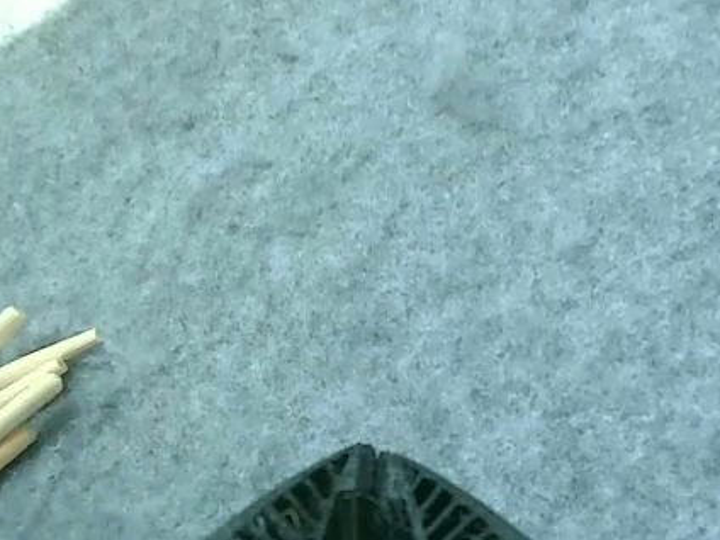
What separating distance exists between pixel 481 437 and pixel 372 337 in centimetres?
3.5

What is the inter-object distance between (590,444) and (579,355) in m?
0.019

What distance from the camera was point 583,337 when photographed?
0.161m

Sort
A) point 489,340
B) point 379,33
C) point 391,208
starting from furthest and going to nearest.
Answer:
point 379,33 → point 391,208 → point 489,340

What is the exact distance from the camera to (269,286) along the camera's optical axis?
0.191 meters

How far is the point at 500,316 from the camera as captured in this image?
169 millimetres

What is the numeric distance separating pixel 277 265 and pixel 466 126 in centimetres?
5.8

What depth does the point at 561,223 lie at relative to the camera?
0.173 m

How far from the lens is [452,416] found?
0.163 meters

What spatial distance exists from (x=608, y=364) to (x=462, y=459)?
3.7 cm

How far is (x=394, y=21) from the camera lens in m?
0.213

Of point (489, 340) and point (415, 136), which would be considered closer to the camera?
point (489, 340)

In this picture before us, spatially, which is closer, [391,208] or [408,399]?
[408,399]

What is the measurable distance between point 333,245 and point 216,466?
59mm

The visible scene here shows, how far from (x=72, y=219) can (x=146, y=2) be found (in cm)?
7.3

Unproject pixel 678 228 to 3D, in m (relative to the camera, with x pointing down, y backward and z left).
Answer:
(-0.009, -0.164, -0.070)

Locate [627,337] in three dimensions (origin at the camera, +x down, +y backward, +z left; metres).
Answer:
(0.014, -0.158, -0.057)

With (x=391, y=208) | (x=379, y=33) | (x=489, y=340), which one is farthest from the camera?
(x=379, y=33)

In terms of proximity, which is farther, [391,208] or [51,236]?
[51,236]

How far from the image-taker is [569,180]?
0.177m

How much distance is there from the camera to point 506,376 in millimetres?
163

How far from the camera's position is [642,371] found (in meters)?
0.154

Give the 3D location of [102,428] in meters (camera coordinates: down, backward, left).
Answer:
(0.039, -0.190, 0.062)
